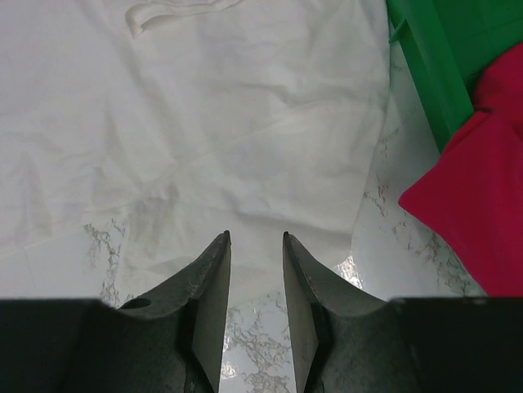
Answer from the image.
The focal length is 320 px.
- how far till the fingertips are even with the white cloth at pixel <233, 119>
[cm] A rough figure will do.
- 13 cm.
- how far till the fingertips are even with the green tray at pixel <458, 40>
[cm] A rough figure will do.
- 15 cm.
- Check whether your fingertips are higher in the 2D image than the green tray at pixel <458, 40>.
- No.
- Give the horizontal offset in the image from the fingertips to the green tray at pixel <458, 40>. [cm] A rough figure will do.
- Right by 15 cm.
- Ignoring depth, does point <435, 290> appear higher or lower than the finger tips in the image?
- Lower.
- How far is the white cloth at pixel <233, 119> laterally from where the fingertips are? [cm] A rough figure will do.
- Left by 2 cm.
